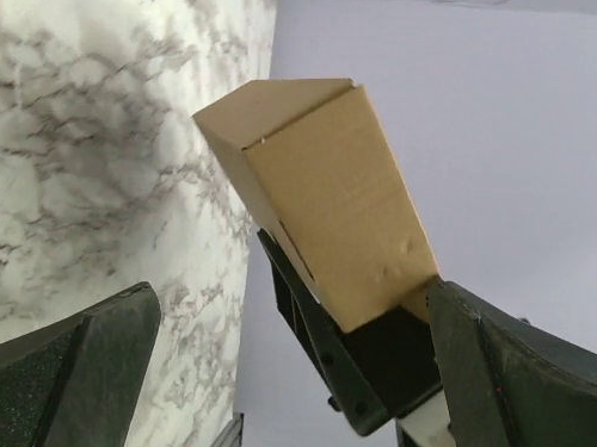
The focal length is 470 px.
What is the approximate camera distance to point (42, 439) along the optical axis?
0.282 feet

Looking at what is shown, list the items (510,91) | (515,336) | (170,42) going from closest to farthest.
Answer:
(515,336) → (170,42) → (510,91)

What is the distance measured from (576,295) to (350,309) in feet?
2.33

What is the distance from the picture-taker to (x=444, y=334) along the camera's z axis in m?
0.13

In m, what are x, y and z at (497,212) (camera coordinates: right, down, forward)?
(0.338, -0.018, 0.782)

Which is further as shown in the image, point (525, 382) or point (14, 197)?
point (14, 197)

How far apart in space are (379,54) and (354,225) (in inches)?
28.38

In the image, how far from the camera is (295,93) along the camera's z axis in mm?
197

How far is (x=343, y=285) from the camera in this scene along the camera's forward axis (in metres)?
0.19

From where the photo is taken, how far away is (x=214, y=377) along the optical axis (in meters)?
0.60

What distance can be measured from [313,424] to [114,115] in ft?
2.12

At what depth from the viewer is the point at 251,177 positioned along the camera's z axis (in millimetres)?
183

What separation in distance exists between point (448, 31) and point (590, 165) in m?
0.34

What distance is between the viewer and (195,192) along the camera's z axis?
0.46 m

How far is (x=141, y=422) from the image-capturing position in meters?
0.37

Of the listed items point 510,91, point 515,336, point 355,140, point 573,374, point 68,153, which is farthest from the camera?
point 510,91

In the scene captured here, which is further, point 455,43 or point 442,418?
point 455,43

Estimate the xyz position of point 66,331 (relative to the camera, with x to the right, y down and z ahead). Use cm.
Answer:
(-4.9, 2.3, 10.0)

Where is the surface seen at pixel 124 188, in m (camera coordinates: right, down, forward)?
(-0.113, -0.022, 0.308)

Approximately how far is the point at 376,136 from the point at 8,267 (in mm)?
166

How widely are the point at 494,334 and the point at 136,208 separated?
279 mm

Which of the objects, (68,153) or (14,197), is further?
(68,153)

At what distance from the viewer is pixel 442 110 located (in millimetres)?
811
